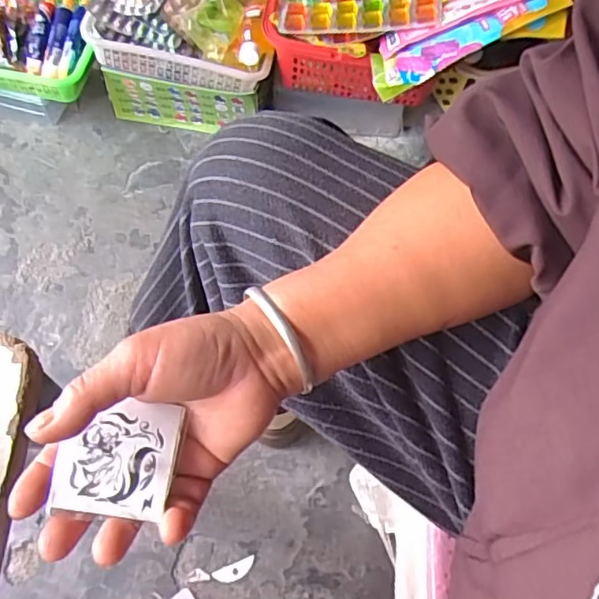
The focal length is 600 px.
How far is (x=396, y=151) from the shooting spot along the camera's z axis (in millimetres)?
994

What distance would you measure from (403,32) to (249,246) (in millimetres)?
527

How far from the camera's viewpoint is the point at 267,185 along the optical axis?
0.366 metres

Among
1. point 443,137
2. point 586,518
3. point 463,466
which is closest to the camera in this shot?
point 586,518

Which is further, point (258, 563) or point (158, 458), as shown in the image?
point (258, 563)

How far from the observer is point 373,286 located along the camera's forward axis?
0.309 metres

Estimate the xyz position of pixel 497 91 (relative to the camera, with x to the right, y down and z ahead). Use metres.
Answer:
(0.100, -0.106, 0.307)

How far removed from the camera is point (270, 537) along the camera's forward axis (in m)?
0.739

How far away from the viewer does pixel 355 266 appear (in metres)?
0.314

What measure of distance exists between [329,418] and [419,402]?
2.88 inches

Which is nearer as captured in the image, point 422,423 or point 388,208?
point 388,208

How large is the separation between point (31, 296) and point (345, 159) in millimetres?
614

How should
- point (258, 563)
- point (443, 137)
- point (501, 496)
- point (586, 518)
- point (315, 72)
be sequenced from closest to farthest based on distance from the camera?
point (586, 518) → point (501, 496) → point (443, 137) → point (258, 563) → point (315, 72)

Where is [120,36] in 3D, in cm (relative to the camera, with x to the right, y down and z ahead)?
(-26.3, -38.6, 84.8)

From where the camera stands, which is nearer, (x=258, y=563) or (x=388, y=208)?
(x=388, y=208)

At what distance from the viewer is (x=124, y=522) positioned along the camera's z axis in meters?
0.289

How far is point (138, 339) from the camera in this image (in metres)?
0.281

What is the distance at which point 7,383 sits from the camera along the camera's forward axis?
1.161ft

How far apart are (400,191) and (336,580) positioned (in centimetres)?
54.6

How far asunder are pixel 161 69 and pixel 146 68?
0.85 inches

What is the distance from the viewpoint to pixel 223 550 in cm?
72.6

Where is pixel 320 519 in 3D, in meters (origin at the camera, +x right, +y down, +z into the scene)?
(0.024, 0.267, 0.751)

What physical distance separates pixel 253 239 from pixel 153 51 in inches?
22.41
